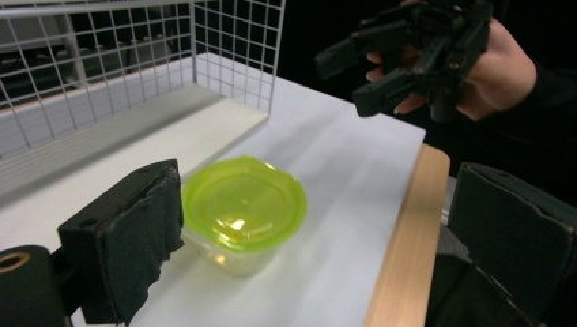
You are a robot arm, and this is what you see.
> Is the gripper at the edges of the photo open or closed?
The gripper is open, with its jaws wide apart.
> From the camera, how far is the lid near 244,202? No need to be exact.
26 centimetres.
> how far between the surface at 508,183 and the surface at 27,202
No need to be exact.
35 centimetres.
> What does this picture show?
A gripper's dark jaws frame a clear container with a green top on a white table, with a white wire rack behind it and a hand near another black gripper at the upper right.
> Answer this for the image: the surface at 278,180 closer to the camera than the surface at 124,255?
No.
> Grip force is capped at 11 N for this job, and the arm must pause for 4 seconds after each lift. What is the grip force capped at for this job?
11 N
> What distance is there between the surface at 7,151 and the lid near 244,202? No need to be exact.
28 centimetres.
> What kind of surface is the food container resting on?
A white tabletop
